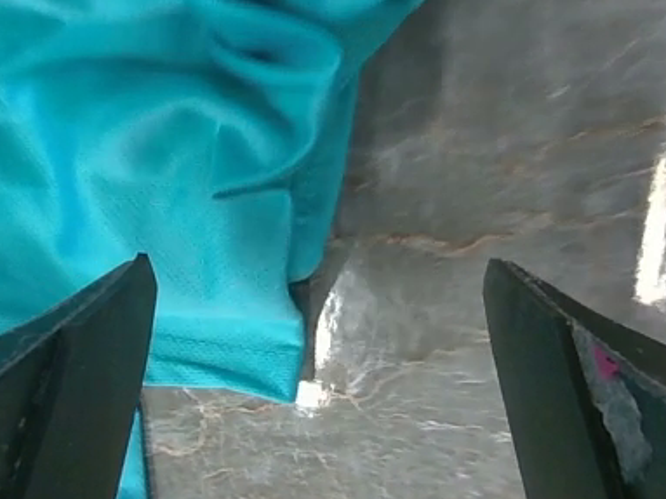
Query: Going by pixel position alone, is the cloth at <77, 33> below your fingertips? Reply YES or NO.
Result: NO
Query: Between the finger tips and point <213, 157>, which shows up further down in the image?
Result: the finger tips
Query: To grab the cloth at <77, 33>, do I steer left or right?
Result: left
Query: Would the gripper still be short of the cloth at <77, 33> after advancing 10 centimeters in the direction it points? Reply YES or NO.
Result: NO
